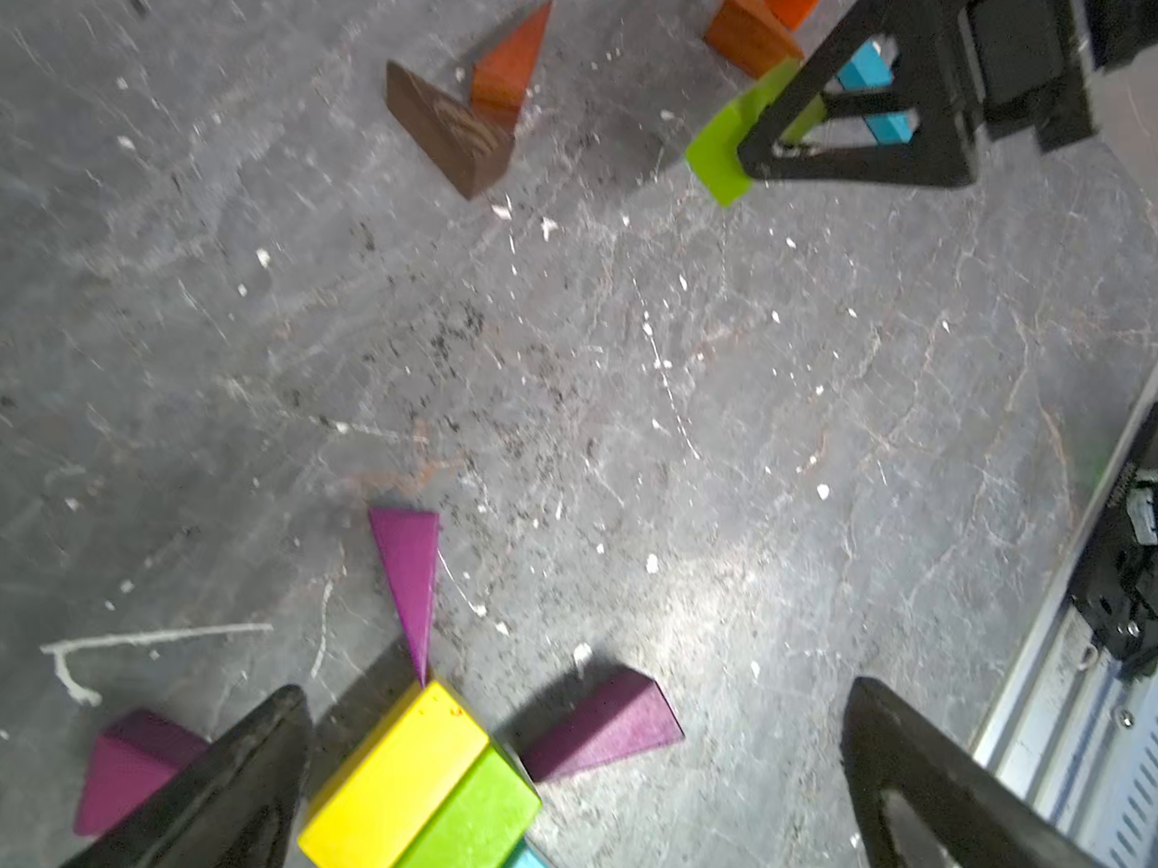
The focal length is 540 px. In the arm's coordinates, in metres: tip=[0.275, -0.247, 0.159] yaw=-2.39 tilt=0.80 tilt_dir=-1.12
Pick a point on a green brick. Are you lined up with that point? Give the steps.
Green brick: at (453, 859)
Spot straight below the gripper: (476, 640)
Error right in the image ≈ -0.008 m
Error up in the image ≈ -0.063 m
Image right, in the arm's axes = (cos(yaw), sin(yaw)) = (cos(-2.39), sin(-2.39)) = (-0.731, -0.683)
Image up, in the arm's axes = (-sin(yaw), cos(yaw)) = (0.683, -0.731)
Move = error right × image right + error up × image up = -0.008 × (-0.731, -0.683) + (-0.063) × (0.683, -0.731) = (-0.037, 0.052) m
Goal = tip + move = (0.275, -0.247) + (-0.037, 0.052) = (0.238, -0.195) m
Distance to move = √((-0.037)² + 0.052²) = 0.064 m
Lined up (within 0.02 m)? 0.064 ≥ 0.02, so no
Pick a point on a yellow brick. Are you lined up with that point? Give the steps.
Yellow brick: at (378, 799)
Spot straight below the gripper: (476, 640)
Error right in the image ≈ -0.034 m
Error up in the image ≈ -0.044 m
Image right, in the arm's axes = (cos(yaw), sin(yaw)) = (cos(-2.39), sin(-2.39)) = (-0.731, -0.683)
Image up, in the arm's axes = (-sin(yaw), cos(yaw)) = (0.683, -0.731)
Move = error right × image right + error up × image up = -0.034 × (-0.731, -0.683) + (-0.044) × (0.683, -0.731) = (-0.005, 0.055) m
Goal = tip + move = (0.275, -0.247) + (-0.005, 0.055) = (0.270, -0.192) m
Distance to move = √((-0.005)² + 0.055²) = 0.055 m
Lined up (within 0.02 m)? 0.055 ≥ 0.02, so no
